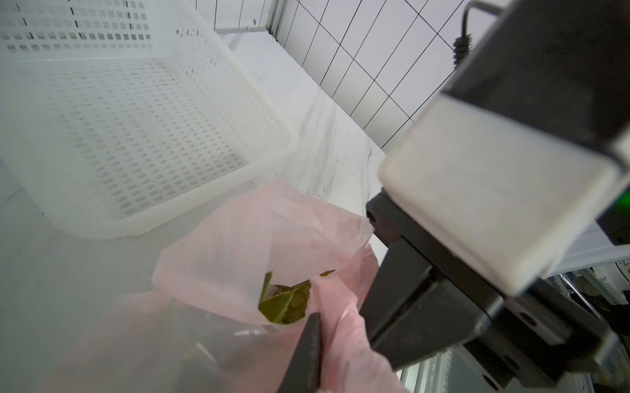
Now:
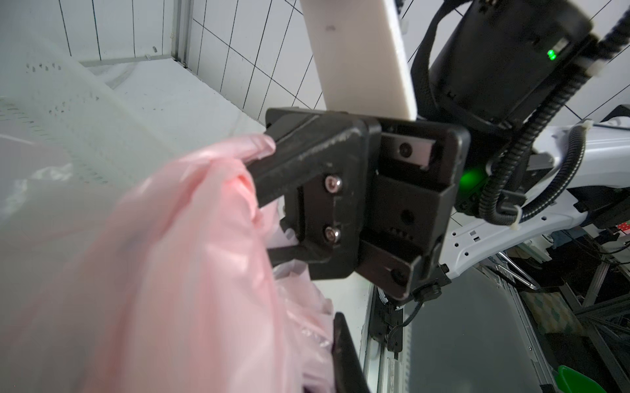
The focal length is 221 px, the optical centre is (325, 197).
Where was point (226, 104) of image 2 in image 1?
[308, 80]
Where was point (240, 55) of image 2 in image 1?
[327, 32]
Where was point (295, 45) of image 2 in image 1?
[386, 27]
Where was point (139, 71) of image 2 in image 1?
[242, 42]
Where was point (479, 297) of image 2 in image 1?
hidden
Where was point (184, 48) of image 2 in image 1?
[278, 22]
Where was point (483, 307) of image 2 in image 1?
hidden
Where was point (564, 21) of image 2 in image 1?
moved
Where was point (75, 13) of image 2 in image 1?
out of view
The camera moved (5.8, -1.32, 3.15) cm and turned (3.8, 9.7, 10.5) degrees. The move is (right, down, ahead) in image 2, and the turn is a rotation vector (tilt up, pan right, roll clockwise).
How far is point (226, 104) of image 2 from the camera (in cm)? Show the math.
In image 1: (308, 80)
Lens distortion: small, but non-square pixels can throw off triangulation
Depth by eye ≈ 58.3 cm
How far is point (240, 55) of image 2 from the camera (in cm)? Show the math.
In image 1: (327, 32)
Lens distortion: small, but non-square pixels can throw off triangulation
Depth by eye ≈ 59.3 cm
